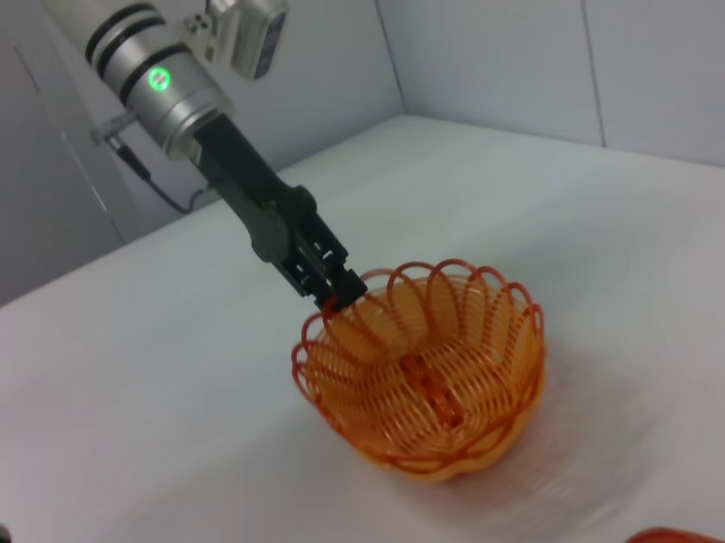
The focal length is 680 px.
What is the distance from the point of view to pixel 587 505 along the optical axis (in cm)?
30.1

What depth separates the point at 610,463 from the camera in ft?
1.040

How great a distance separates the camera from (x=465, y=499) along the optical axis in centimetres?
32.5

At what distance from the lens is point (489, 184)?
2.101 ft

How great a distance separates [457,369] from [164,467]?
18.9cm

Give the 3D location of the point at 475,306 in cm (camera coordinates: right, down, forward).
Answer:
(6.3, 2.0, 41.0)

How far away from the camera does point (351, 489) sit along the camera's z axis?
13.98 inches

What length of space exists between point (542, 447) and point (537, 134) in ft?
1.458

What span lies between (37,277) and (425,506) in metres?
0.986

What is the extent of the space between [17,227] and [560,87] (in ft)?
2.835

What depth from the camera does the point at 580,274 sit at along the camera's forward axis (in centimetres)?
46.0

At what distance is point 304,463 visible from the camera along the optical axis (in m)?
0.385

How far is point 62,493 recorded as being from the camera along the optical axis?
1.430 ft

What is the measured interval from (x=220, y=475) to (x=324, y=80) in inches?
24.81

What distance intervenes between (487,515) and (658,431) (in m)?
0.090

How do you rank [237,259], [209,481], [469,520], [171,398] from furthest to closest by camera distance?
[237,259]
[171,398]
[209,481]
[469,520]

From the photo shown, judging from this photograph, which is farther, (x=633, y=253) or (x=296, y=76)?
(x=296, y=76)

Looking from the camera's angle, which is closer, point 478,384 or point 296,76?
point 478,384

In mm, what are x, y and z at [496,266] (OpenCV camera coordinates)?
(93, -5, 506)

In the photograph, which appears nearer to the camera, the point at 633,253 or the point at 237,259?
the point at 633,253

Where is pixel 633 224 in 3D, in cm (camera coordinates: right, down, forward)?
(18.8, -3.5, 49.3)

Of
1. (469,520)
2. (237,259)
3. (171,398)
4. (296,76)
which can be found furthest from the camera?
(296,76)

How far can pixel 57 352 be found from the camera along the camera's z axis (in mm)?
629
